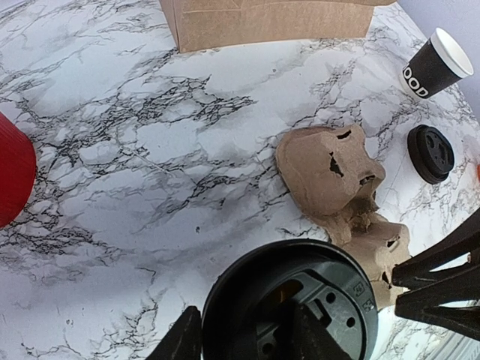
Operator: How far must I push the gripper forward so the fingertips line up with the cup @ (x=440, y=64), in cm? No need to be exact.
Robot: about 24 centimetres
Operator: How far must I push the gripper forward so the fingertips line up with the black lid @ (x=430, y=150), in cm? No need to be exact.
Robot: about 21 centimetres
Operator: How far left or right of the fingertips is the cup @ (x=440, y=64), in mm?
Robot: right 277 millimetres
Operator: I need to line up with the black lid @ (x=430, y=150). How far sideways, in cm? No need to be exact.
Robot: right 25 centimetres
